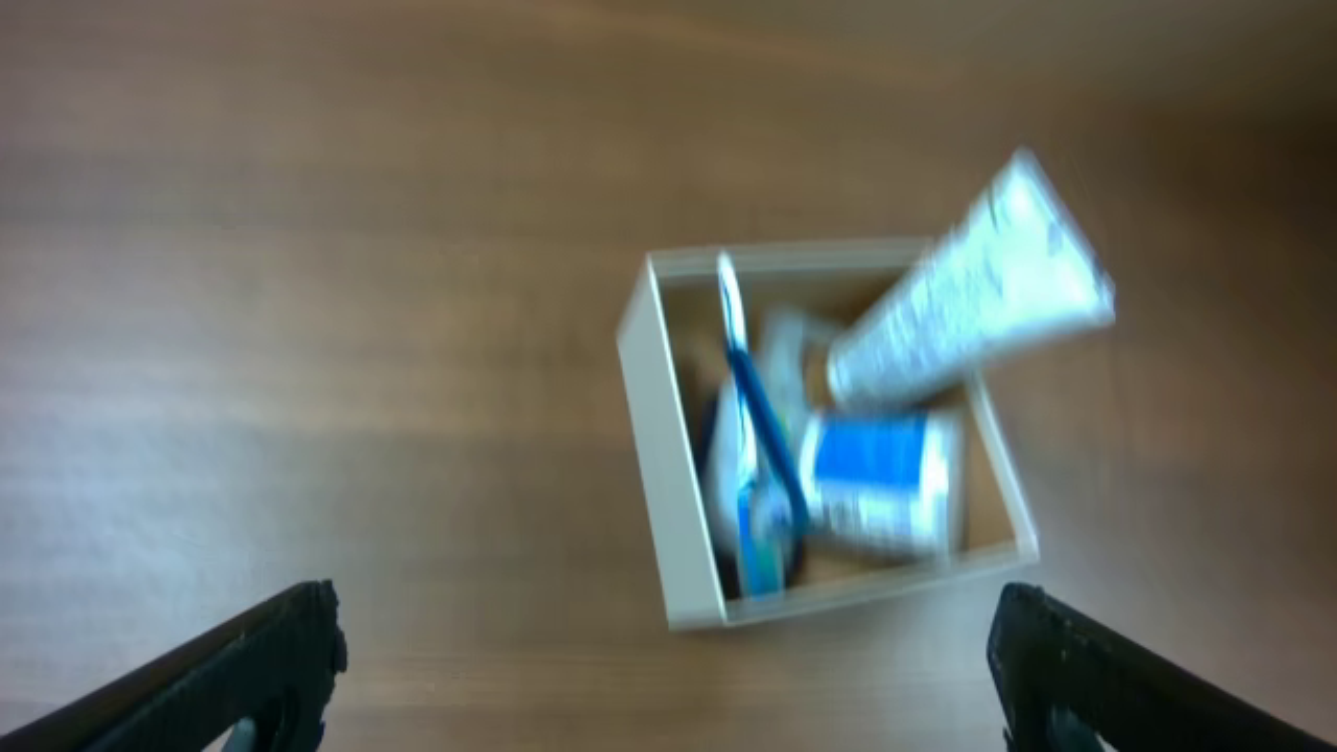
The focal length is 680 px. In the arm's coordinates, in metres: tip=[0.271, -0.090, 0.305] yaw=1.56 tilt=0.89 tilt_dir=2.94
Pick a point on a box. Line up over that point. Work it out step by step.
Box: at (828, 278)
Spot straight below the gripper: (537, 655)
Error right in the picture ≈ 0.146 m
Error up in the picture ≈ 0.208 m
Picture right, in the arm's axes = (cos(yaw), sin(yaw)) = (cos(1.56), sin(1.56)) = (0.011, 1.000)
Picture up, in the arm's axes = (-sin(yaw), cos(yaw)) = (-1.000, 0.011)
Move = error right × picture right + error up × picture up = 0.146 × (0.011, 1.000) + 0.208 × (-1.000, 0.011) = (-0.206, 0.148) m
New position = tip + move = (0.271, -0.090) + (-0.206, 0.148) = (0.065, 0.058) m
Distance to move = √((-0.206)² + 0.148²) = 0.254 m
Lined up before the move (within 0.02 m)? 0.254 ≥ 0.02, so no
